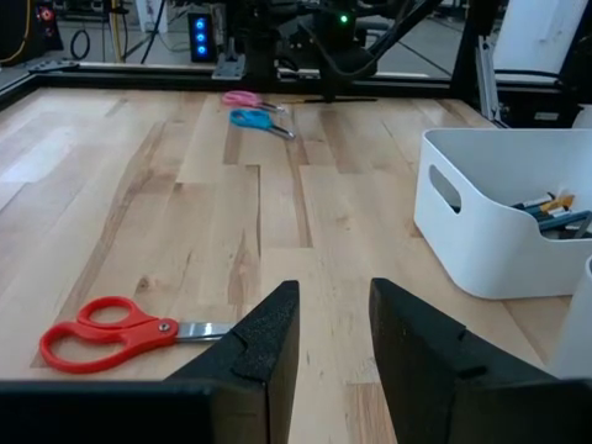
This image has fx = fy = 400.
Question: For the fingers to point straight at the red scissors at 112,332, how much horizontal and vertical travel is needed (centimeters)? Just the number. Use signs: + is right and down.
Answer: [-12.3, 8.6]

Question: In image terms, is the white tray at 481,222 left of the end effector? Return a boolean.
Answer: False

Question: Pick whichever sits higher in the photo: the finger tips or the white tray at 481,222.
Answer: The white tray at 481,222

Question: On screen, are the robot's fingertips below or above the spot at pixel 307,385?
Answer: Above

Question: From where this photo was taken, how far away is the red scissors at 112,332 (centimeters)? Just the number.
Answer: 23.9

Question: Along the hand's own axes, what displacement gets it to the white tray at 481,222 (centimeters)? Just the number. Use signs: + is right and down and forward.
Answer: [11.2, 3.3, 15.6]

